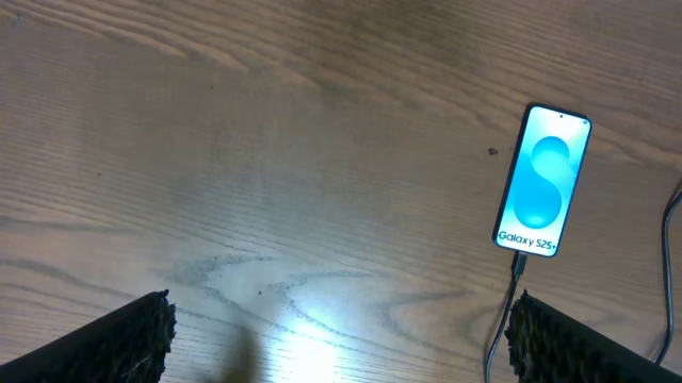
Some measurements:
Question: Which way is the phone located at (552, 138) from the fingertips, left or right, and how far (cm)?
Answer: 22.6 to the right

Question: How far must I push the gripper forward so the fingertips line up with the phone (cm)? Digits only.
Answer: 29.0

